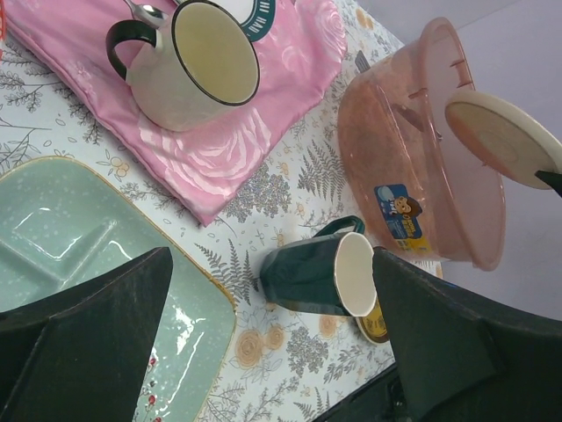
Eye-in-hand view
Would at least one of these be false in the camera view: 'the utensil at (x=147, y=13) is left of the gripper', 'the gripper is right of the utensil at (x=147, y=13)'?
no

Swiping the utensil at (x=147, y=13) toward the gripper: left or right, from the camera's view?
right

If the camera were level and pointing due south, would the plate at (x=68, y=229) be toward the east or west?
east

